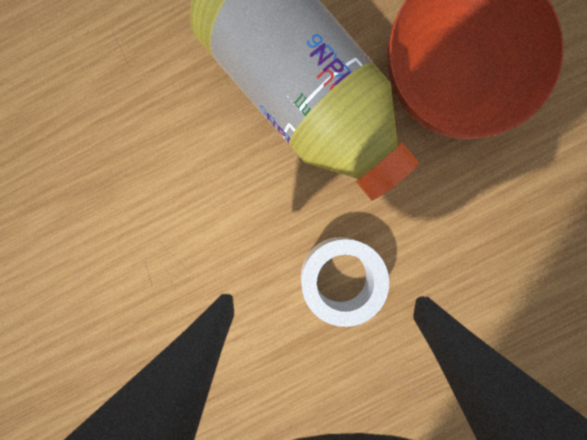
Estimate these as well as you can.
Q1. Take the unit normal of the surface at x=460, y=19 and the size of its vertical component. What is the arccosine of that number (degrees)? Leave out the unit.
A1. 28

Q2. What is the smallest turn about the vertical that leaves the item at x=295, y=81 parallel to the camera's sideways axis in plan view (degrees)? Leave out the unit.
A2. 49

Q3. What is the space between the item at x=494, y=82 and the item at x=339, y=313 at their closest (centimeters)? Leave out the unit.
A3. 7

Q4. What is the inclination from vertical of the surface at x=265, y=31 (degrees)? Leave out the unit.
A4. 74

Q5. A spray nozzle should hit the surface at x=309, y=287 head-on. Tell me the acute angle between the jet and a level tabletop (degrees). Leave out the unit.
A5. 90

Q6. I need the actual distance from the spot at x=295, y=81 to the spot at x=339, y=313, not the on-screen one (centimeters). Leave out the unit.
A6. 12

